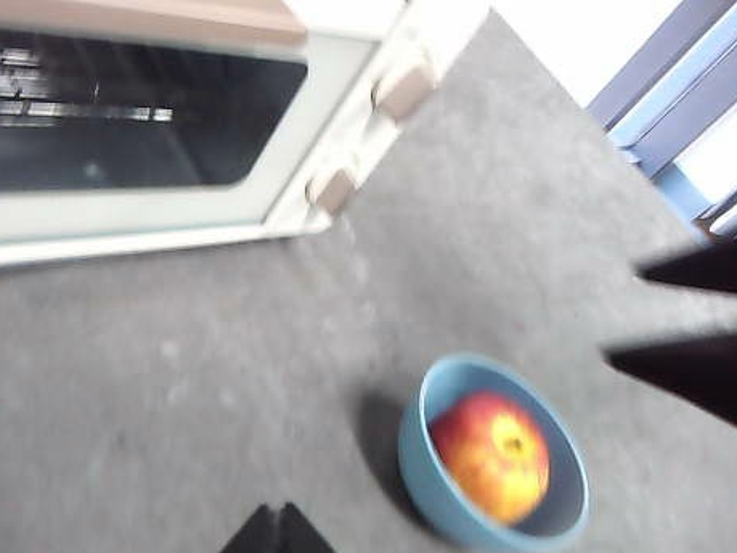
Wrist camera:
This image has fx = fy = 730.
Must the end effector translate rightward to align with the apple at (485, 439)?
Yes.
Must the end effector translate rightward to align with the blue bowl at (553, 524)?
Yes.
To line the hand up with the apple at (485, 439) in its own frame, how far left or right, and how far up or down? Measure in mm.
117 mm to the right, 124 mm down.
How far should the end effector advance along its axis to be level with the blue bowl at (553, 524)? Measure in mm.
Approx. 259 mm.
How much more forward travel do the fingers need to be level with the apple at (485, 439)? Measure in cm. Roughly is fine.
Approx. 27 cm.
